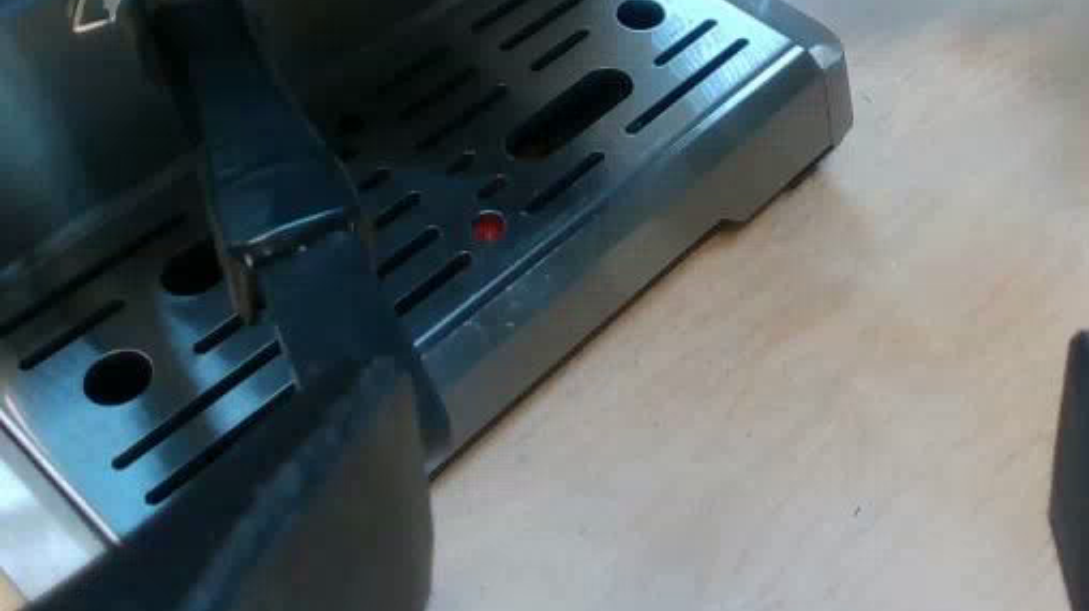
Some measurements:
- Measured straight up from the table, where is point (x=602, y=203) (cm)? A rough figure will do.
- Relative to the table, the height of point (x=602, y=203) is 5 centimeters.
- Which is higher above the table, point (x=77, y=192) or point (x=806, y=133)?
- Of point (x=77, y=192) and point (x=806, y=133), point (x=77, y=192) is higher.
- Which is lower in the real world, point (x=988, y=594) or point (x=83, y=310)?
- The one that's lower is point (x=988, y=594).
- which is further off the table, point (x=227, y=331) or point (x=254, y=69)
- The one that's higher is point (x=254, y=69).
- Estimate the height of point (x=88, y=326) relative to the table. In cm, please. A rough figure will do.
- Point (x=88, y=326) is 5 centimeters above the table.
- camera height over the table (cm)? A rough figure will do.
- The lens's height over the table is 38 centimeters.
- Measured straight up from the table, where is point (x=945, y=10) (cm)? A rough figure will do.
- Relative to the table, the height of point (x=945, y=10) is 0 centimeters.
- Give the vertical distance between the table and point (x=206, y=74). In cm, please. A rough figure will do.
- Relative to the table, the height of point (x=206, y=74) is 20 centimeters.
